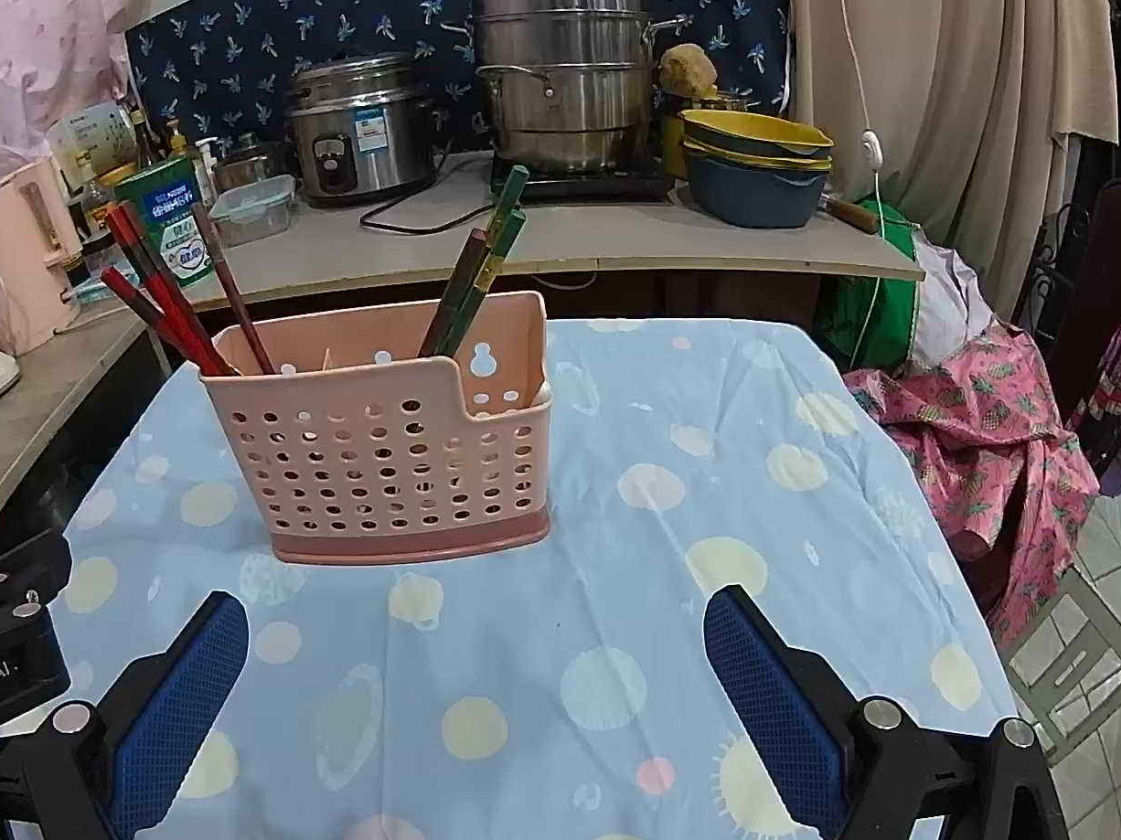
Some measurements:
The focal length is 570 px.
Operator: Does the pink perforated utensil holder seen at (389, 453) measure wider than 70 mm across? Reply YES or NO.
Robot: YES
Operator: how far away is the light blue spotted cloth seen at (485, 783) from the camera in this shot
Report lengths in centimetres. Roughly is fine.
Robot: The depth is 24 cm.
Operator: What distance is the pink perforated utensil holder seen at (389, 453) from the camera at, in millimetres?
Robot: The pink perforated utensil holder seen at (389, 453) sits about 301 mm away.
